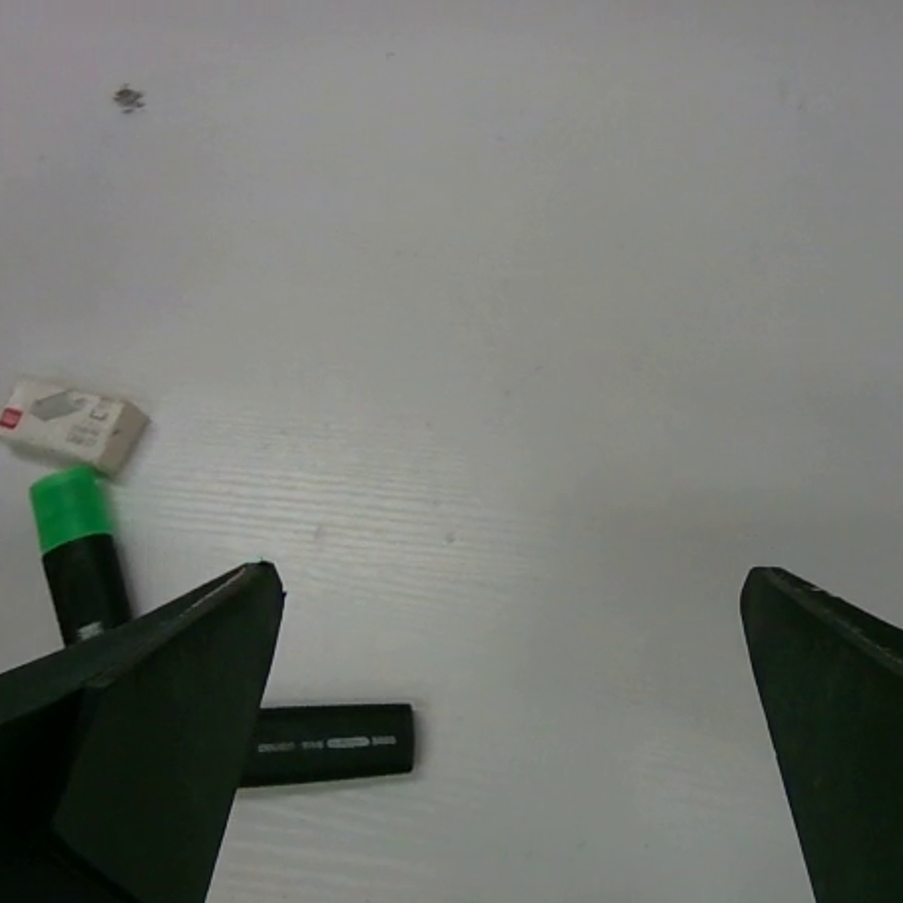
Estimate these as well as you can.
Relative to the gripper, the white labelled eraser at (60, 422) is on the left.
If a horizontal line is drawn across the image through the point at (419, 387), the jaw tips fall below it.
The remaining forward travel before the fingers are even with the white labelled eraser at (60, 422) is 144mm.
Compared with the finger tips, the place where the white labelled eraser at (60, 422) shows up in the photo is higher.
